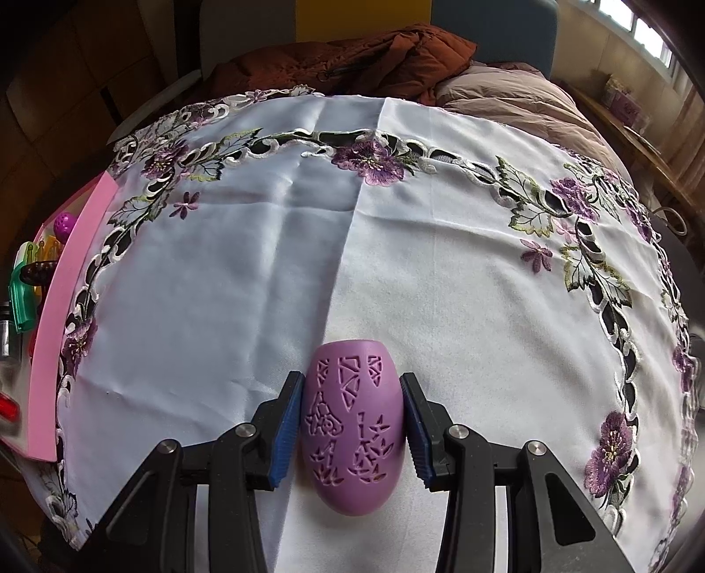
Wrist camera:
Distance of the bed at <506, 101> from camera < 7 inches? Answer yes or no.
no

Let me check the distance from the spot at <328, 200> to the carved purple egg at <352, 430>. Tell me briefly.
The distance is about 5.6 inches.

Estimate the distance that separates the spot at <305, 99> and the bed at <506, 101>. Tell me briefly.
~12.9 inches

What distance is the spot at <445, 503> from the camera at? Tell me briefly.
Estimated at 3.8 inches.

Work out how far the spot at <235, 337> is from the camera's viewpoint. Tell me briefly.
Depth: 5.2 inches.

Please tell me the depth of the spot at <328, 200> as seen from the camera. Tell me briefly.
Roughly 6.7 inches.

